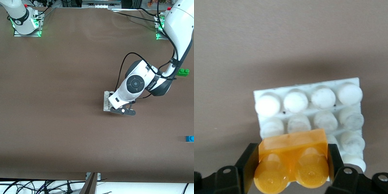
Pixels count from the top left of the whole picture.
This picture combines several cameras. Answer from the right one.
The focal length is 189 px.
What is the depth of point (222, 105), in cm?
22.8
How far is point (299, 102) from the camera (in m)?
0.21
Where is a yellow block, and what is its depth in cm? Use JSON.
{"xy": [294, 158], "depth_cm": 15.1}
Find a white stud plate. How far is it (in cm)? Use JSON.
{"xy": [308, 102], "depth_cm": 22.8}
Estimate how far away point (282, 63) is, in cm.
22.4
